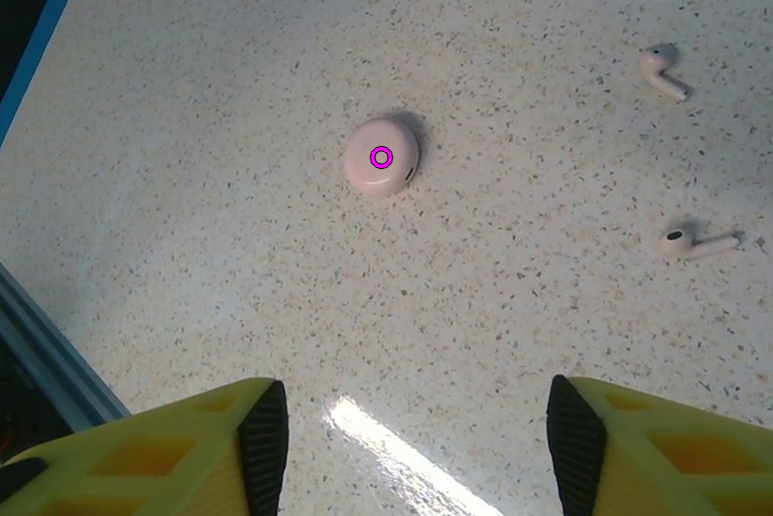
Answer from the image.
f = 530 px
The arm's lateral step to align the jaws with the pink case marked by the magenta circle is 19 millimeters to the left.
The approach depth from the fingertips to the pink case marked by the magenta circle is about 229 millimeters.
